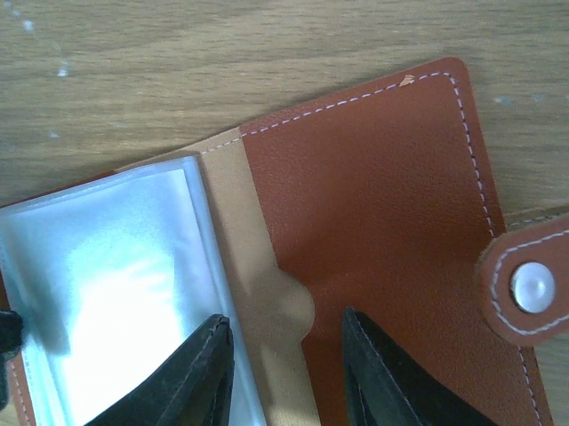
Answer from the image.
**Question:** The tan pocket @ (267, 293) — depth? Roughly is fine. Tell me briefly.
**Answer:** The camera sees the tan pocket @ (267, 293) at a depth of 10 cm.

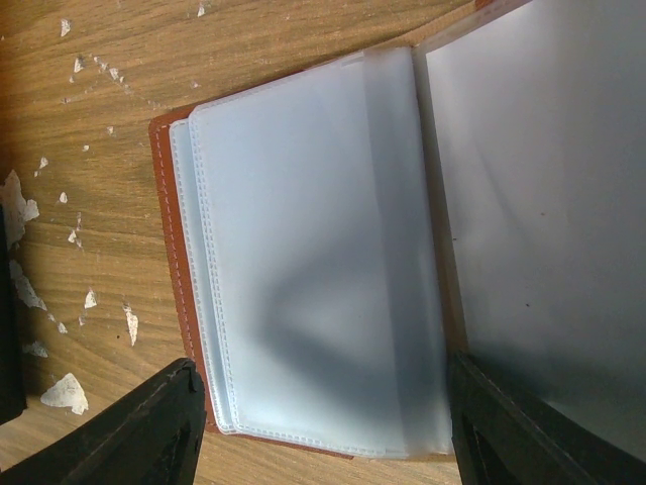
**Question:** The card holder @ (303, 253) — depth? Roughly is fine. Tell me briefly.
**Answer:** The camera sees the card holder @ (303, 253) at a depth of 10 cm.

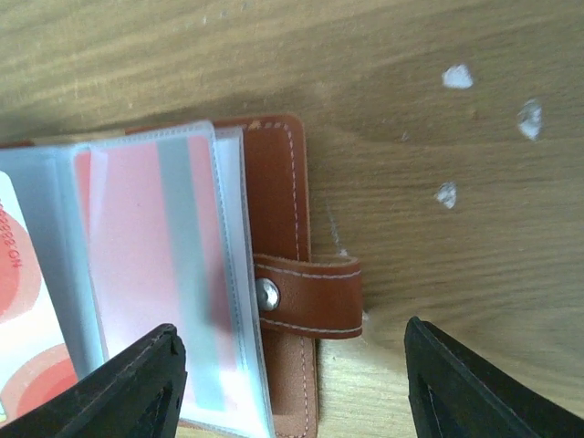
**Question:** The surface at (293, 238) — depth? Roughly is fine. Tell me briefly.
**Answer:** The camera sees the surface at (293, 238) at a depth of 10 cm.

